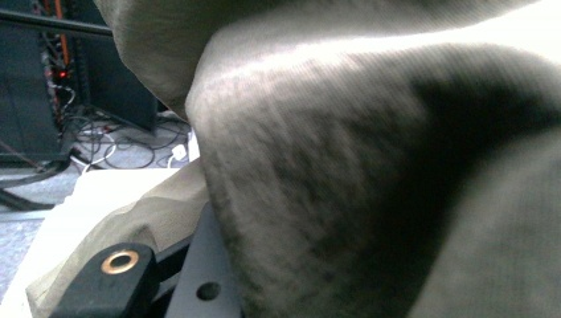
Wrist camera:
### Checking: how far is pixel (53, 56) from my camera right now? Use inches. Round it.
58 inches.

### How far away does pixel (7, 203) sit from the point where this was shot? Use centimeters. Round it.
117 centimeters.

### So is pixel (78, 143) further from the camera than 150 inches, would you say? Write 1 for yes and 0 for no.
0

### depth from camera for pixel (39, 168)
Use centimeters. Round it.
143 centimeters.

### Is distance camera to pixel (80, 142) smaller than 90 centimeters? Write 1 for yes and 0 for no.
0

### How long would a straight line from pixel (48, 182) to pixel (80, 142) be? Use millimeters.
388 millimeters.

